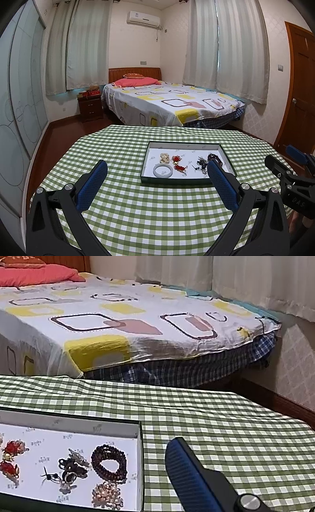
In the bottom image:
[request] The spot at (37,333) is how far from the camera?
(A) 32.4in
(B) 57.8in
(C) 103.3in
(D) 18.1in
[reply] (A)
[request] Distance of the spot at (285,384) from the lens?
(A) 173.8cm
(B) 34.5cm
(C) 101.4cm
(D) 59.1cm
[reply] (A)
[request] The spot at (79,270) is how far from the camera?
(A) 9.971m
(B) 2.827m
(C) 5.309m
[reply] (B)
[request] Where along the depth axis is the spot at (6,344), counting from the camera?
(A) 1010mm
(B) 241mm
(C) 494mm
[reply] (A)
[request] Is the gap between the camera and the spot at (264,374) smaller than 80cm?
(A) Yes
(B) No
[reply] (B)
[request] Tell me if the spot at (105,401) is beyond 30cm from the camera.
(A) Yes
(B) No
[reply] (A)
